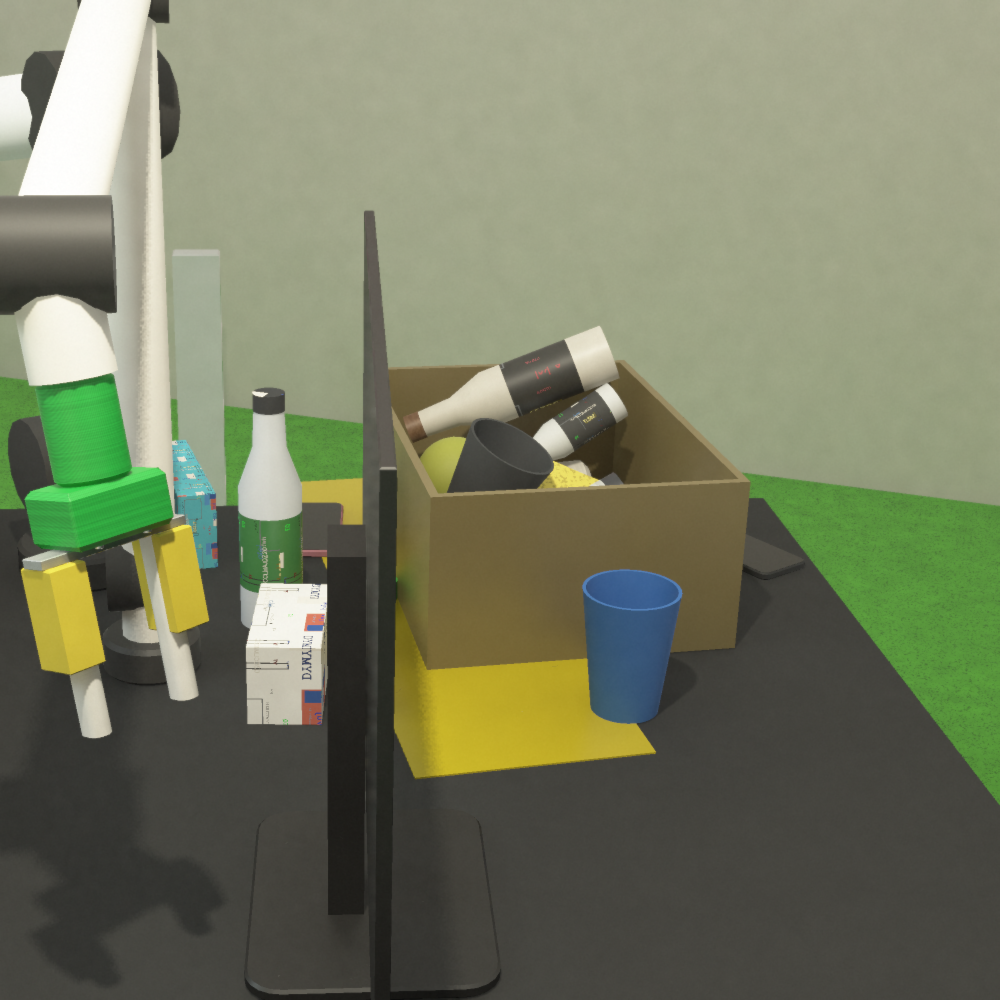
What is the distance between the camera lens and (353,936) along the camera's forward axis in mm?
1127

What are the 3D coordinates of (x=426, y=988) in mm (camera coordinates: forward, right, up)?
(1079, -48, -319)

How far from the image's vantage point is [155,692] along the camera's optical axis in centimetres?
146.4

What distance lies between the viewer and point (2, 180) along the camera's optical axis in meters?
5.11

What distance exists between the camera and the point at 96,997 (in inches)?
42.24

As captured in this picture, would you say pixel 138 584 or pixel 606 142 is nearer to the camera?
pixel 138 584

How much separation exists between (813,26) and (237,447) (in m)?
1.97

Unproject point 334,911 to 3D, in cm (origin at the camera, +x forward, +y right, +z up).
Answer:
(114.8, -11.5, -28.5)

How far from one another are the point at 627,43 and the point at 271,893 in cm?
362.1

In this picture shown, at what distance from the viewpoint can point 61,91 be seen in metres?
1.08

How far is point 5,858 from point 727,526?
70.0cm

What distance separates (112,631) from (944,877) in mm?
748

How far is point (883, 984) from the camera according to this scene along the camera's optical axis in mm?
1114

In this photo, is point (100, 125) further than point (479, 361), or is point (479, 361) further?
point (479, 361)

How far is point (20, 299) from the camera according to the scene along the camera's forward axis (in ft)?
3.00

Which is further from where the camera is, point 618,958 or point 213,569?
point 213,569

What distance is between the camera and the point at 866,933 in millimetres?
1167
